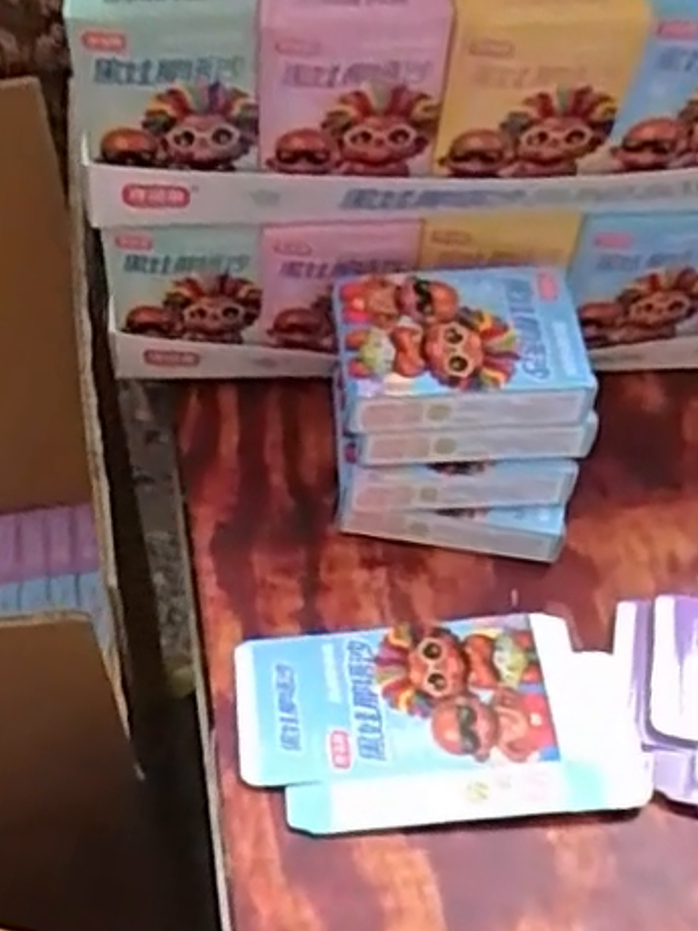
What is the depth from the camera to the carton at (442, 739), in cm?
45.7
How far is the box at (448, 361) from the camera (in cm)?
46.6
